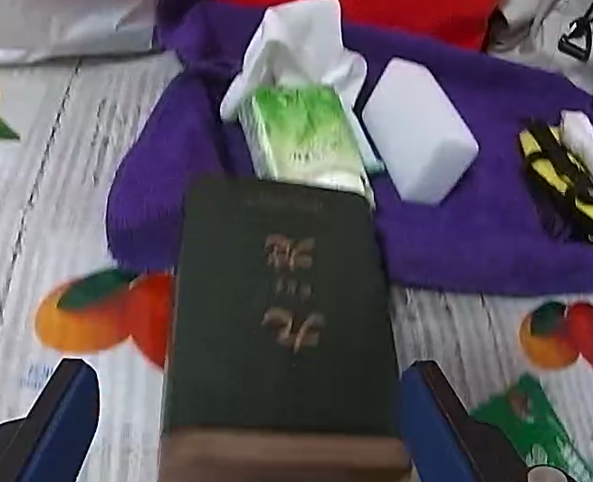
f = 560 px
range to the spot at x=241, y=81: 29.6 centimetres.
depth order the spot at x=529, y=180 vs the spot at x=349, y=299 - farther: The spot at x=529, y=180.
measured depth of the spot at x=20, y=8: 28.2 centimetres.
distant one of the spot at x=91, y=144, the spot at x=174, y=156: The spot at x=91, y=144.
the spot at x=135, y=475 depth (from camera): 19.5 centimetres.
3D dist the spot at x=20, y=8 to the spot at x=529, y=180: 35.4 centimetres.
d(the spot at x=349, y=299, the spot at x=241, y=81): 15.4 centimetres.
